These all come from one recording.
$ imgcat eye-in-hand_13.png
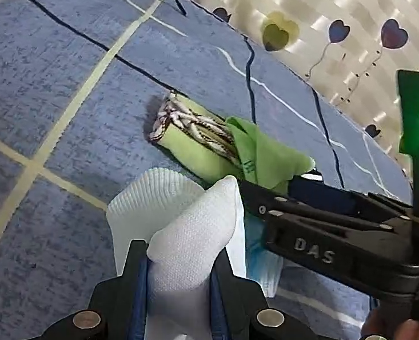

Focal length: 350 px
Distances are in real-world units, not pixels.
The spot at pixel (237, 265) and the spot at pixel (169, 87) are 23.6 cm apart.
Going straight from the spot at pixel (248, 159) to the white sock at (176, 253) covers 14.7 cm.
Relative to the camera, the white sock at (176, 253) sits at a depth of 10.2 cm.
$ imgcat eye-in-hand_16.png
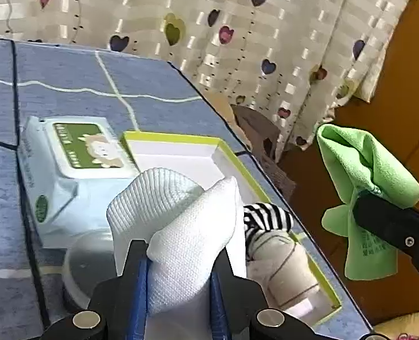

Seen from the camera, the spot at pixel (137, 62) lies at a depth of 66.6 cm.
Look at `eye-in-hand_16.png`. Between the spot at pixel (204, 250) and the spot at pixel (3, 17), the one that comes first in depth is the spot at pixel (204, 250).
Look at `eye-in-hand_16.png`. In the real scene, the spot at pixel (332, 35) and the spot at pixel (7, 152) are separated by 93.4 cm, point to point.
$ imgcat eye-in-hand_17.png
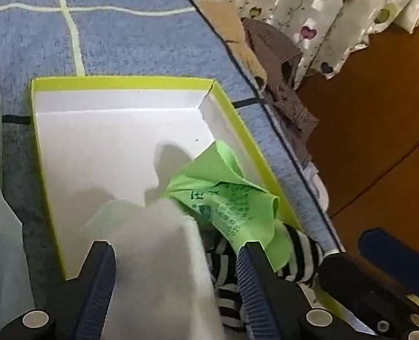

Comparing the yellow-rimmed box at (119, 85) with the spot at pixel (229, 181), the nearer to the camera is the spot at pixel (229, 181).
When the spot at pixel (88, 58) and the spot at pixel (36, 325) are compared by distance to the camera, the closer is the spot at pixel (36, 325).
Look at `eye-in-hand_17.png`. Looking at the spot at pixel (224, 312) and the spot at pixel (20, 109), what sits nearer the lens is the spot at pixel (224, 312).
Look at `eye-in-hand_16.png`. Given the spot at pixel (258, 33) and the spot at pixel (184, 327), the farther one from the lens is the spot at pixel (258, 33).
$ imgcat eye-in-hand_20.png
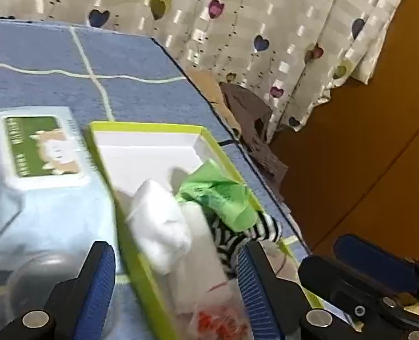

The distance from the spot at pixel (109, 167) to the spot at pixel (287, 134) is 92.6 cm.
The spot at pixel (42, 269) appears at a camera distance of 18.9 cm.
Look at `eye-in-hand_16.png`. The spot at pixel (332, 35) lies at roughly 95.0 cm from the camera.
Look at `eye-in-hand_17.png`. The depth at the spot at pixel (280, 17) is 82.8 cm.
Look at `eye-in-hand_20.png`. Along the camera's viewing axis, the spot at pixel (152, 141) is 41.0 cm out.
